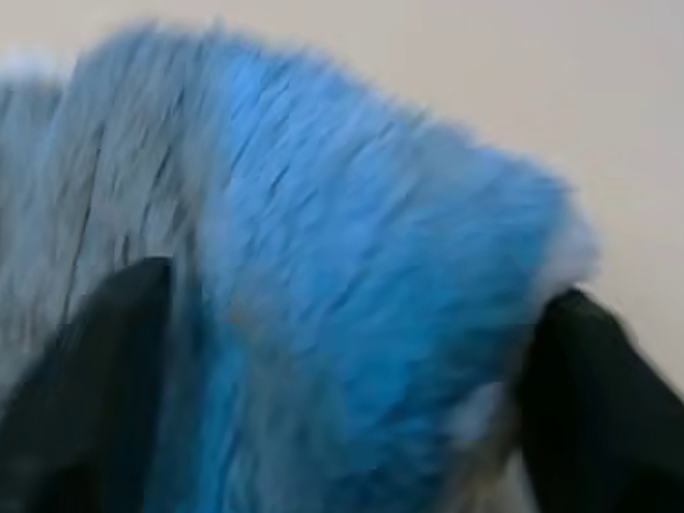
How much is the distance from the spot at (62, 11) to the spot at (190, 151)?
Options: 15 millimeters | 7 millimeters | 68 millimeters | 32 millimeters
68 millimeters
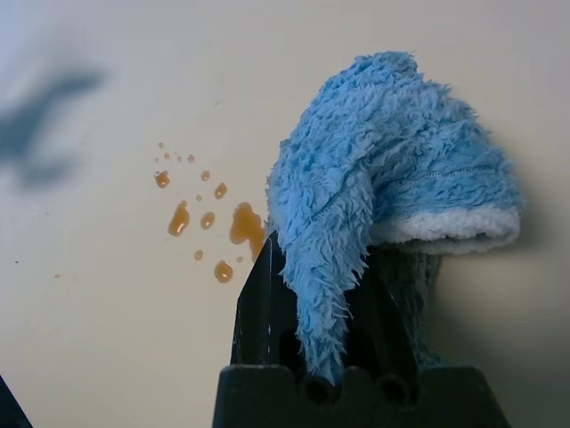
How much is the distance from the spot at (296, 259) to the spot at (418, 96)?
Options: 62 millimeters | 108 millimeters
62 millimeters
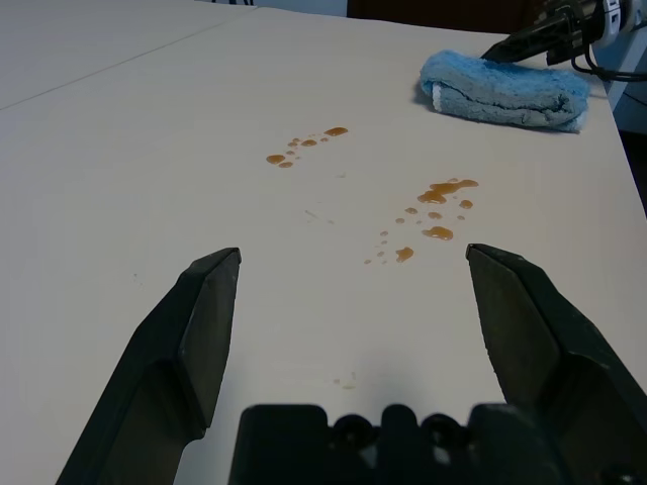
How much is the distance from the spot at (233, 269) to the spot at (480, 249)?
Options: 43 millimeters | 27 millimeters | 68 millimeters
68 millimeters
